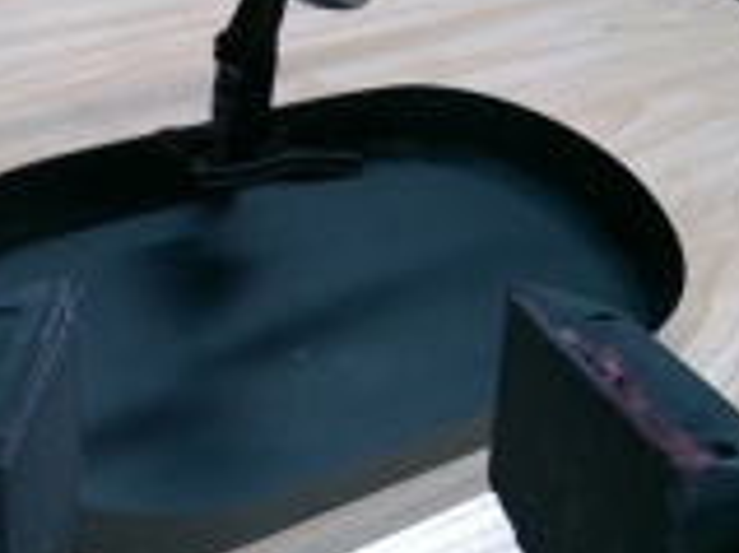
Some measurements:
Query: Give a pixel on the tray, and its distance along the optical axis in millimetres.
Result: (x=304, y=327), 362 mm
